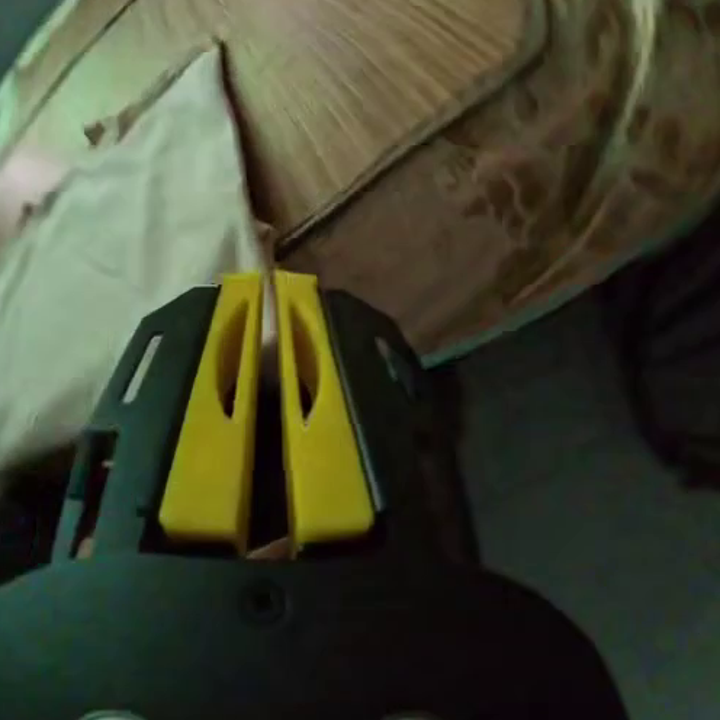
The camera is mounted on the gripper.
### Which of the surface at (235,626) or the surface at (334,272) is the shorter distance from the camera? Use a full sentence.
From the camera's viewpoint, the closer of the surface at (235,626) and the surface at (334,272) is the surface at (235,626).

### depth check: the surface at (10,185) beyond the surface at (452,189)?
Yes.

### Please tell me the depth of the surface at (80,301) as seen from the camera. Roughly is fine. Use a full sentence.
The z-distance from the camera to the surface at (80,301) is 13 inches.

